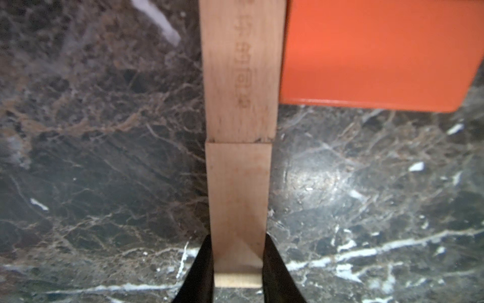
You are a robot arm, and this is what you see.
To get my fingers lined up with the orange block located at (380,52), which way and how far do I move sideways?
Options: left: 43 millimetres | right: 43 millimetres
right: 43 millimetres
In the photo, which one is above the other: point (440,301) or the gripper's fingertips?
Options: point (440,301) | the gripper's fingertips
the gripper's fingertips
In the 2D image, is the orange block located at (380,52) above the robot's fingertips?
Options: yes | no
yes
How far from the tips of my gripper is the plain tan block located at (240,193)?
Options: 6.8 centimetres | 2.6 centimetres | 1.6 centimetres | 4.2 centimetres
4.2 centimetres
